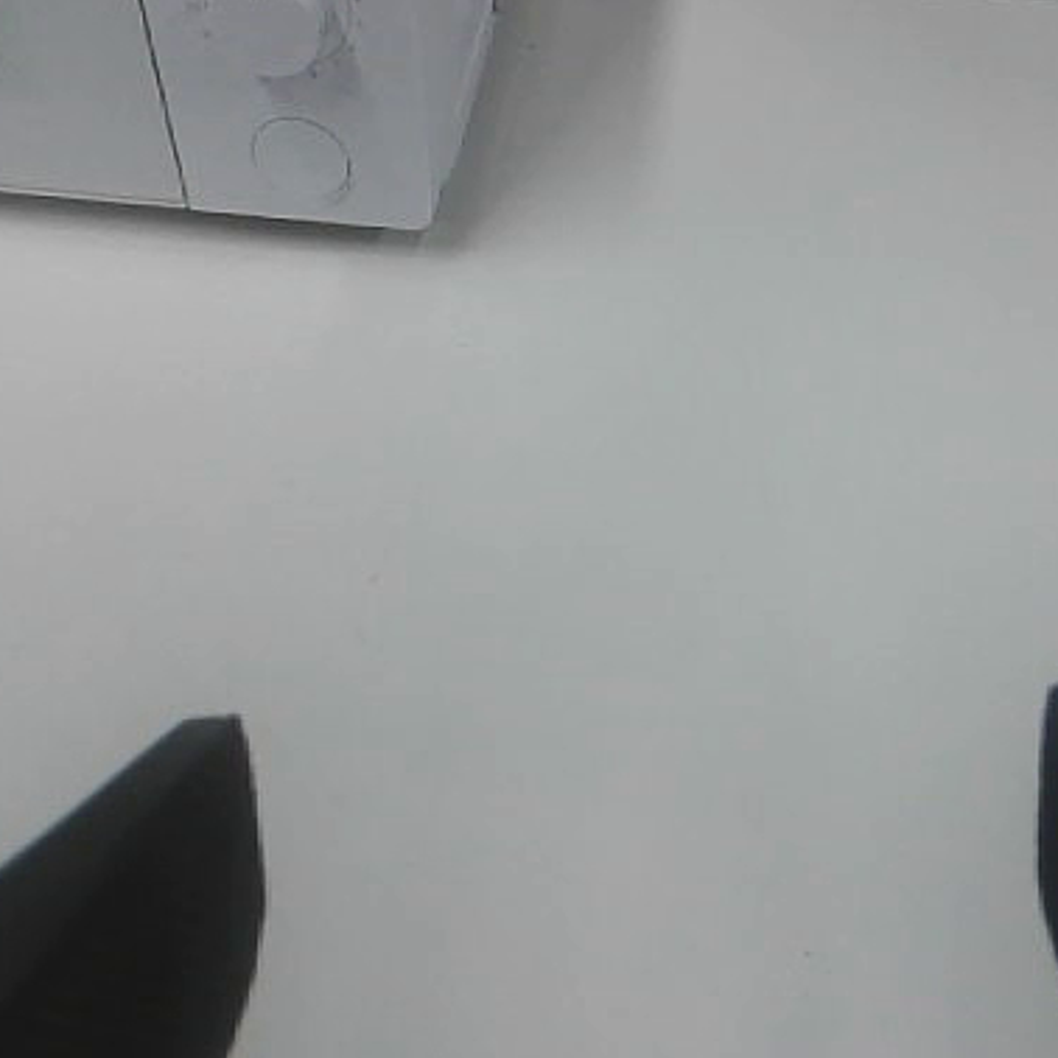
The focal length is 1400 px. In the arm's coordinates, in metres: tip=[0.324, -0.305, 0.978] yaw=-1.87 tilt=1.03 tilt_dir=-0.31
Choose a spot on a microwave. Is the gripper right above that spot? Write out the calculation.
Microwave: at (96, 6)
Going straight down, the gripper lands: below the picture
Gap right in the picture: about -0.173 m
Gap up in the picture: about 0.363 m
Picture right, in the arm's axes = (cos(yaw), sin(yaw)) = (cos(-1.87), sin(-1.87)) = (-0.295, -0.956)
Picture up, in the arm's axes = (-sin(yaw), cos(yaw)) = (0.956, -0.295)
Move = gap right * picture right + gap up * picture up = -0.173 * (-0.295, -0.956) + 0.363 * (0.956, -0.295) = (0.398, 0.058) m
New position = tip + move = (0.324, -0.305) + (0.398, 0.058) = (0.722, -0.247) m
Length of the move = sqrt(0.398^2 + 0.058^2) = 0.402 m
Lined up (within 0.02 m)? 0.402 >= 0.02, so no
